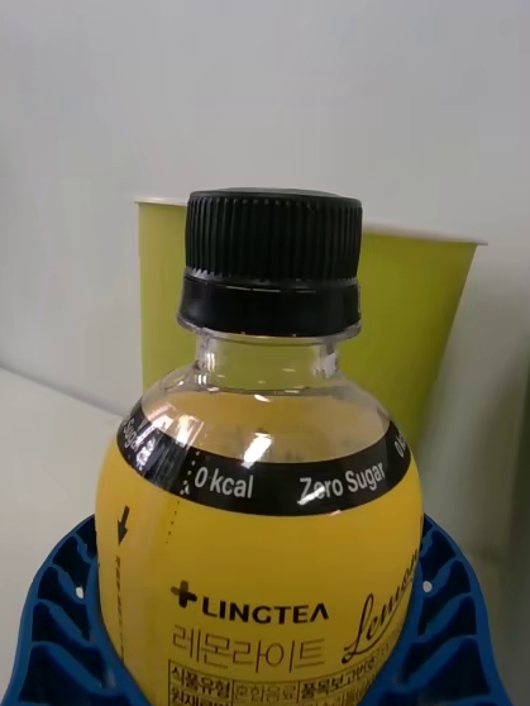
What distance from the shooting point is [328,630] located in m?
0.088

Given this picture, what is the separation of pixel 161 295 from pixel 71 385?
39.1cm

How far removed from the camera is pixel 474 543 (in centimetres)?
38.8

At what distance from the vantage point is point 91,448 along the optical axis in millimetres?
470

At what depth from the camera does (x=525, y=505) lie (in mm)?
240

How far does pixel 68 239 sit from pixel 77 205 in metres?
0.041

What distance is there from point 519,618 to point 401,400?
4.68 inches

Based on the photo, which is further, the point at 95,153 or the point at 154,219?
the point at 95,153

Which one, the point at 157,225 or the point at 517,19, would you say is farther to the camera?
the point at 517,19

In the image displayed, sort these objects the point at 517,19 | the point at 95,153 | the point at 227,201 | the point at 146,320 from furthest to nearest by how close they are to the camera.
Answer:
the point at 95,153
the point at 517,19
the point at 146,320
the point at 227,201

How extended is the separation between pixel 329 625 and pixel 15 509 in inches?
13.58

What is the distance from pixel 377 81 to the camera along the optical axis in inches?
13.78

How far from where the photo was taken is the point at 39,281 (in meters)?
0.582

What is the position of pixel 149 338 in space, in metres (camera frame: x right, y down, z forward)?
(-0.062, -0.008, 0.267)

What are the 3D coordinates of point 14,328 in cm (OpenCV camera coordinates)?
(-32.2, -3.2, 62.7)

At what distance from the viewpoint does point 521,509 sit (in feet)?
0.802

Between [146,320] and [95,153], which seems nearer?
[146,320]

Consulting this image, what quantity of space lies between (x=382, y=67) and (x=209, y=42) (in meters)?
0.157

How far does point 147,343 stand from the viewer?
0.272 m

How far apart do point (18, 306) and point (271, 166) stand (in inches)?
15.37

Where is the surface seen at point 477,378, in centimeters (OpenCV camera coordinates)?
(15.4, 1.9, 36.2)

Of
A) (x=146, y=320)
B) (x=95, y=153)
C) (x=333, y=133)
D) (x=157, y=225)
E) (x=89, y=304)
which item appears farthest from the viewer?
(x=89, y=304)

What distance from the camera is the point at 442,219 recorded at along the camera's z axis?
0.349 m
